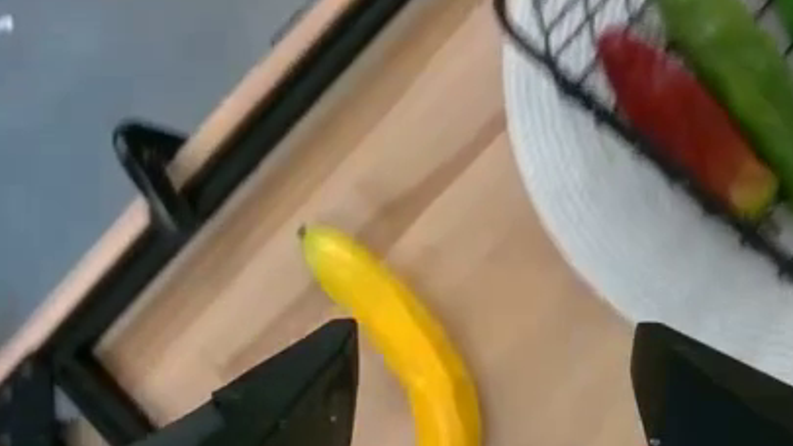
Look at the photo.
1. If the cucumber were slid sideways to the nearer side edge of the photo, which edge would it reach, right or left?
right
2. Which way, right or left, should you tell someone standing behind the camera and facing the same way to turn so the cucumber is straight ahead?
right
